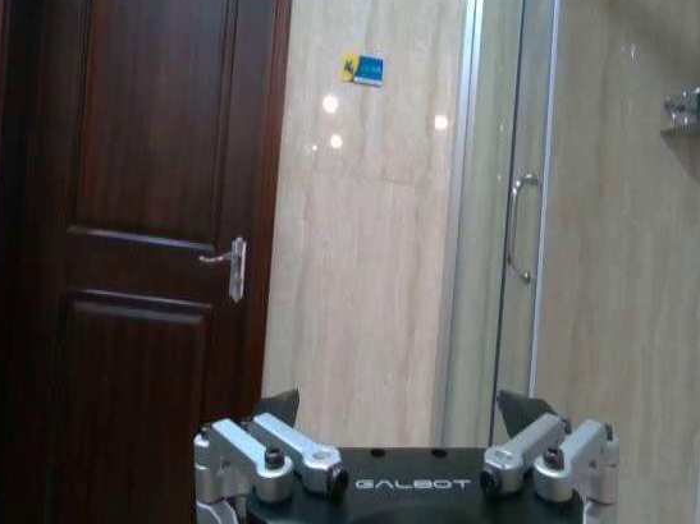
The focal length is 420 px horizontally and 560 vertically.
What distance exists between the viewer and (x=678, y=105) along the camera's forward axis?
1273mm

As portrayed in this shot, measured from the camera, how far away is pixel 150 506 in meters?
1.324

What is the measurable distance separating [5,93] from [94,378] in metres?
0.643

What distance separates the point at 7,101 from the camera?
48.19 inches

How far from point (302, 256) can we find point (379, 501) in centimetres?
111.7

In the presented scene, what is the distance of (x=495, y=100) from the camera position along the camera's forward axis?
4.017 ft

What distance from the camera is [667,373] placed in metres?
1.250

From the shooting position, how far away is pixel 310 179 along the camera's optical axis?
1.230m

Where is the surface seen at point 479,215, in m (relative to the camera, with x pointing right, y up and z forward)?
(0.391, 0.105, 1.226)

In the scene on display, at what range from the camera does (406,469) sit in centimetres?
13.5

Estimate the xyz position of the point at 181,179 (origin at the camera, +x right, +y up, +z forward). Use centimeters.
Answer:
(-51.2, 19.0, 131.6)

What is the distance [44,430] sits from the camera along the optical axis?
51.16 inches

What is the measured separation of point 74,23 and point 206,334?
0.801 metres

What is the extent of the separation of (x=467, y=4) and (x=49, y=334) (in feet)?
4.778

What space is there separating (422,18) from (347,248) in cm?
56.9

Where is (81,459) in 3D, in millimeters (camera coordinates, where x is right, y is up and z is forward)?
(-807, -448, 1309)

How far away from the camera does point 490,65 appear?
1.226m

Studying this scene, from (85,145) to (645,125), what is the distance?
1.737 m
